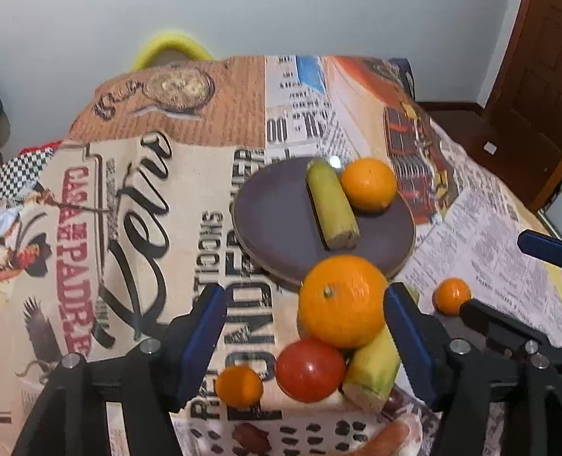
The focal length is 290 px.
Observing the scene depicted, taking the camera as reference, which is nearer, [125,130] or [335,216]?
[335,216]

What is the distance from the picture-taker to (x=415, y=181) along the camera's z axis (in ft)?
1.156

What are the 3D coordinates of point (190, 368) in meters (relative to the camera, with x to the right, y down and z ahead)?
(-0.027, 0.040, 0.075)

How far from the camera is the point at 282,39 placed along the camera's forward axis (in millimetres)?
1118

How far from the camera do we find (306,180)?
1.117ft

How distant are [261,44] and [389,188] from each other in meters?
1.135

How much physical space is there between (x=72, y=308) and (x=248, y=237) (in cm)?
19.1

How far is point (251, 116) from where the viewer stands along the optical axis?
0.436 meters

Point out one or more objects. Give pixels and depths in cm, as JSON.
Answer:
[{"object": "orange", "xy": [368, 183], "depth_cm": 29.7}]

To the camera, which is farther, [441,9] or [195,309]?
[441,9]

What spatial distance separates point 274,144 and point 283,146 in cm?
1.3

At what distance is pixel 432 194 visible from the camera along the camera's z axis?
13.43 inches

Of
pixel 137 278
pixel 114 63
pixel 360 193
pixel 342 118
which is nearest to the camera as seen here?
pixel 137 278

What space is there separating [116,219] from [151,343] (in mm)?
235

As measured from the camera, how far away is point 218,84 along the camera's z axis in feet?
1.533

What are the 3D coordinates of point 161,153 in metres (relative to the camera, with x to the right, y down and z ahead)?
(-0.154, -0.093, 0.345)

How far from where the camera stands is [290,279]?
245 millimetres

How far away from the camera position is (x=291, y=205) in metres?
0.321
